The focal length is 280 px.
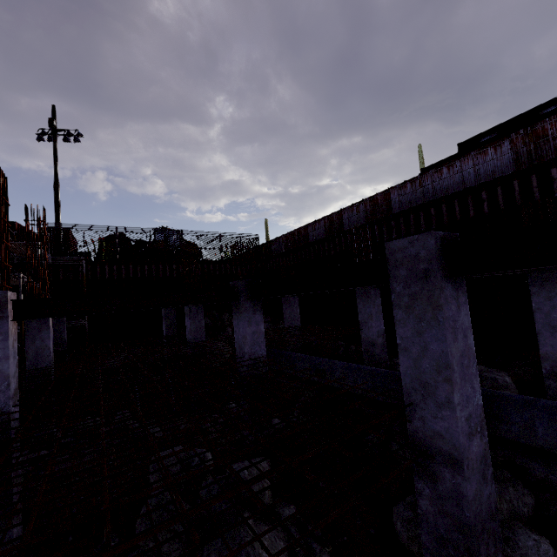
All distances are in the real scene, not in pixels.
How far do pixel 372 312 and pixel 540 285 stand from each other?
461 centimetres

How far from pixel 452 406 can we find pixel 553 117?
14.2 metres

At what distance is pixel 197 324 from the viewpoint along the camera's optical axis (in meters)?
11.5

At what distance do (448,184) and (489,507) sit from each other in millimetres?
14826

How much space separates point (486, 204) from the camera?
35.5 feet

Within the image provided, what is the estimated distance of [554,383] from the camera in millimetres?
5961

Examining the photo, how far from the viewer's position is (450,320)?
10.1 ft

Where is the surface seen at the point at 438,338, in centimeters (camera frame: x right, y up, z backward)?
(176, -66, -306)

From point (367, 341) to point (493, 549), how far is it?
7.14 m

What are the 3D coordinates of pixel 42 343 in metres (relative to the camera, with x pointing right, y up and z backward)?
(-7.46, -2.05, -8.79)

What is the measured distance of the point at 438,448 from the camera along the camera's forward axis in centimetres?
311

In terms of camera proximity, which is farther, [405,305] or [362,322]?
[362,322]

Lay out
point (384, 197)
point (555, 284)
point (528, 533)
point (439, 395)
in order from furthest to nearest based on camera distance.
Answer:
point (384, 197)
point (555, 284)
point (528, 533)
point (439, 395)

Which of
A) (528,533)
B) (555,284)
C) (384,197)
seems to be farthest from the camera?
(384,197)

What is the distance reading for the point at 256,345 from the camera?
7293 millimetres

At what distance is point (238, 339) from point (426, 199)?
13391 mm

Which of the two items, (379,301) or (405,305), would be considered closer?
(405,305)

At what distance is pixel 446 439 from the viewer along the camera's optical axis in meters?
3.03

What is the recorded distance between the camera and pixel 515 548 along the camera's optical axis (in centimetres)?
416

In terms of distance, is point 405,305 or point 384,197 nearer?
point 405,305

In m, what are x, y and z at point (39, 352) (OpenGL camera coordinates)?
(-7.49, -2.31, -8.73)

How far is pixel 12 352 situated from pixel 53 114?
22.7 metres

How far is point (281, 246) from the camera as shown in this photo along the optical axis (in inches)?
1069
